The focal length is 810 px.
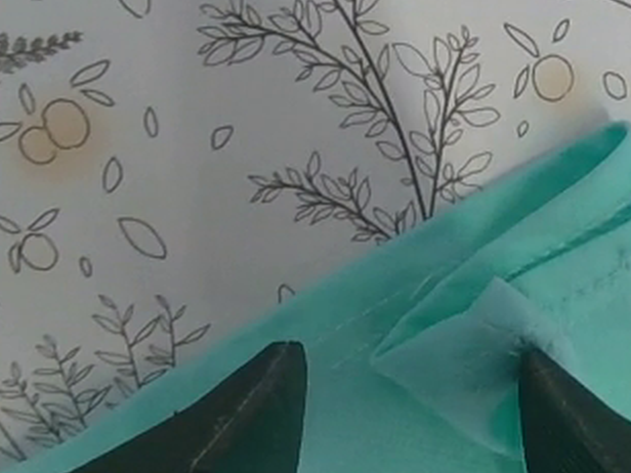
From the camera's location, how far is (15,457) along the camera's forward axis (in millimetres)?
161

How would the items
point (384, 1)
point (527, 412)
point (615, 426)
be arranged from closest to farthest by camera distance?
point (615, 426)
point (527, 412)
point (384, 1)

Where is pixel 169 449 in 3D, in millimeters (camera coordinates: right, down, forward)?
(-17, 25, 95)

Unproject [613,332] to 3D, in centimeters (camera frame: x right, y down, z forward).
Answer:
(6.3, 2.0, 16.4)

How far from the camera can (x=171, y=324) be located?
160mm

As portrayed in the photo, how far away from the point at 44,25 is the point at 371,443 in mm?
101

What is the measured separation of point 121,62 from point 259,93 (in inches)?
0.98

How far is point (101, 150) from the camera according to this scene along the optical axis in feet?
0.504

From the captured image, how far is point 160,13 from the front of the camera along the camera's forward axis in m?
0.151

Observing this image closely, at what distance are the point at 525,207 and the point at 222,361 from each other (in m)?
0.068

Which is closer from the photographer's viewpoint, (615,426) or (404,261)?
(615,426)

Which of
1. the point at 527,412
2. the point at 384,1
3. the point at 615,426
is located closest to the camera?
the point at 615,426

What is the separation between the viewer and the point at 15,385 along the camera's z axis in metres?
0.159

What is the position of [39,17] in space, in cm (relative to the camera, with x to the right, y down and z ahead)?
(-4.8, -3.8, 14.9)

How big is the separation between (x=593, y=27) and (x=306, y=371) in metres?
0.090

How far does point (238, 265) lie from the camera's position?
159 millimetres

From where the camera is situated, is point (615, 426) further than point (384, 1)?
No

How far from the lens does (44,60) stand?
5.92 inches

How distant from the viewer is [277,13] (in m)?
0.153

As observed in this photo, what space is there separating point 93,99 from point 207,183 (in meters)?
0.025

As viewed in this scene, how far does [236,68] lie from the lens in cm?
15.4

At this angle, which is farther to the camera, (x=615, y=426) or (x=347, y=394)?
(x=347, y=394)
